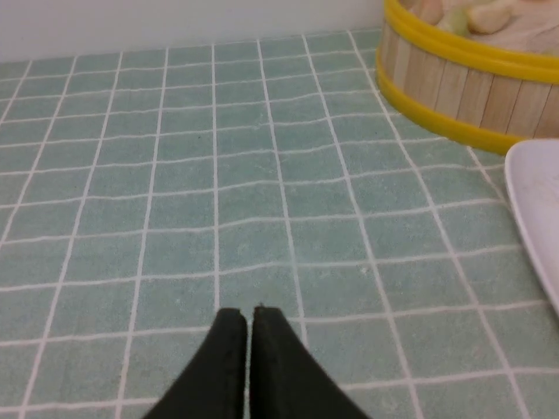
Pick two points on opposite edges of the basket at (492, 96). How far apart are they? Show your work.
Real size ≈ 7.0 cm
Edge pixels: (473, 146), (501, 49)
Size in pixels = √((501 - 473)² + (146 - 49)²) = 101 px
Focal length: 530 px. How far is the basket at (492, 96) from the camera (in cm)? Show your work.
Distance from the camera = focal length · real size / size in pixels = 530 · 7.0 / 101 = 36.7 cm
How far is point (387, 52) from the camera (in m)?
0.427
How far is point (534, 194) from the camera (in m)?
0.330
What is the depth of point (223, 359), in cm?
9.1
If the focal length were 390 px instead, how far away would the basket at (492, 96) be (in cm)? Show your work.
Distance from the camera = focal length · real size / size in pixels = 390 · 7.0 / 101 = 27.0 cm
